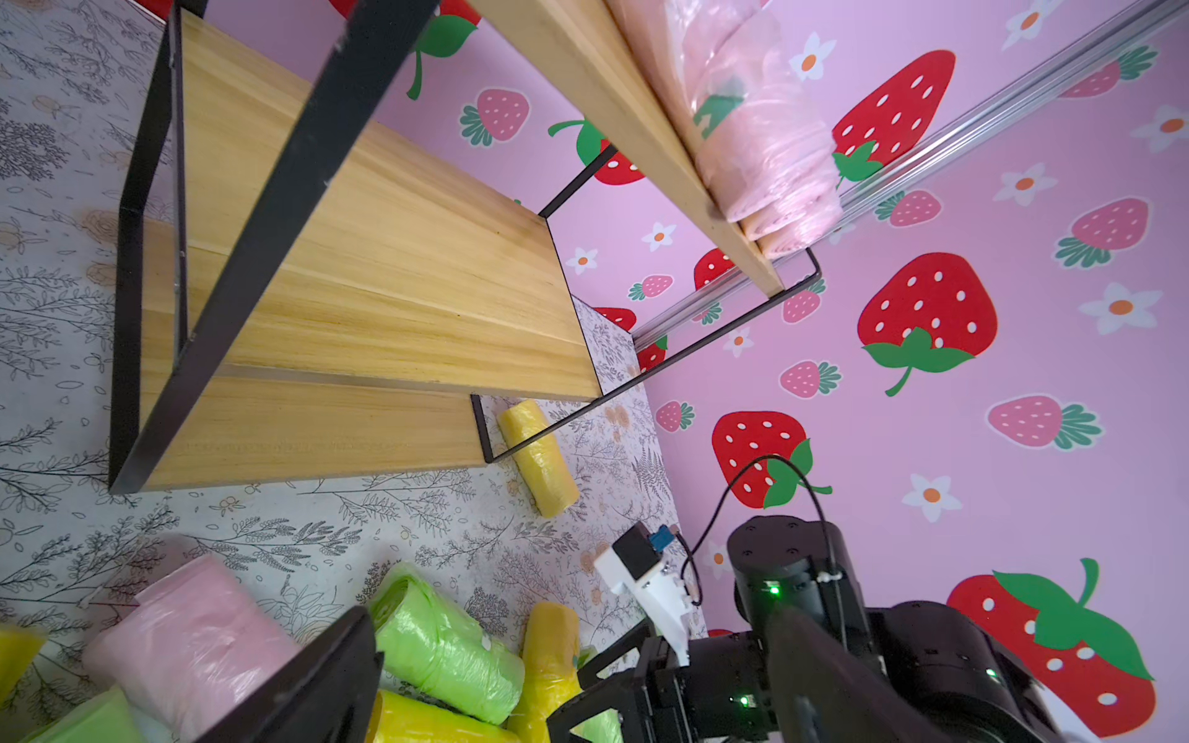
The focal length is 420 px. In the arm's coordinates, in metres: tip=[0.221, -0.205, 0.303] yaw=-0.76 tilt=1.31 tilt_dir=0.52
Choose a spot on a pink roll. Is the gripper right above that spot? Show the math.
Pink roll: pixel (192, 643)
Going straight down, the gripper lands at: (220, 713)
Error right in the picture ≈ -0.033 m
Error up in the picture ≈ 0.027 m
Picture right, in the arm's axes = (cos(yaw), sin(yaw)) = (cos(-0.76), sin(-0.76)) = (0.725, -0.689)
Picture up, in the arm's axes = (-sin(yaw), cos(yaw)) = (0.689, 0.725)
Move = error right × picture right + error up × picture up = -0.033 × (0.725, -0.689) + 0.027 × (0.689, 0.725) = (-0.005, 0.042) m
Goal = tip + move = (0.221, -0.205) + (-0.005, 0.042) = (0.216, -0.163) m
Length of the move = √((-0.005)² + 0.042²) = 0.042 m
Lined up (within 0.02 m)? 0.042 ≥ 0.02, so no
